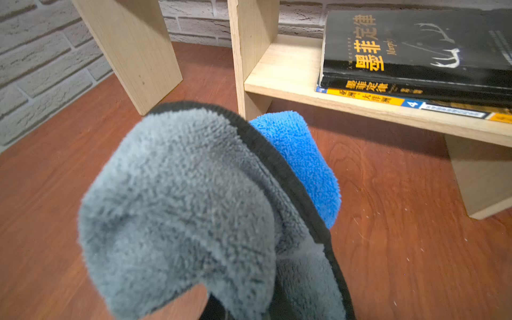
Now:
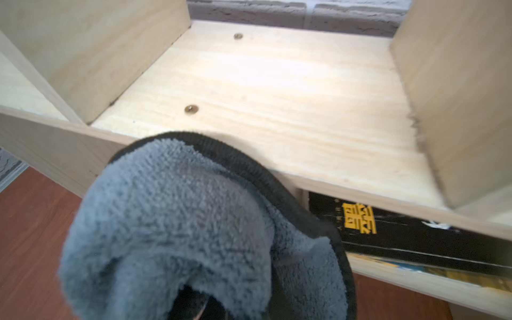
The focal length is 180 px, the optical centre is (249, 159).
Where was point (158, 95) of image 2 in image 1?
out of view
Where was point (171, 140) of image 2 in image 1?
moved
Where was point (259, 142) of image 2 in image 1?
out of view
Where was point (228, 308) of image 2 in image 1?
on the gripper
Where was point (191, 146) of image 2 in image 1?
moved
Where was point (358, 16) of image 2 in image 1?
out of view
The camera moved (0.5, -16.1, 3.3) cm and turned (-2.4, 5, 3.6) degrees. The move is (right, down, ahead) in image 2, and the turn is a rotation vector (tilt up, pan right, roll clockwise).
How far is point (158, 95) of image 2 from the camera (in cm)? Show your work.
Same point in image 1: out of view, so can't triangulate
Depth ≈ 13.3 cm
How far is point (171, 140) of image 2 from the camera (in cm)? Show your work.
Same point in image 1: it moved, so can't triangulate
Depth ≈ 7.1 cm
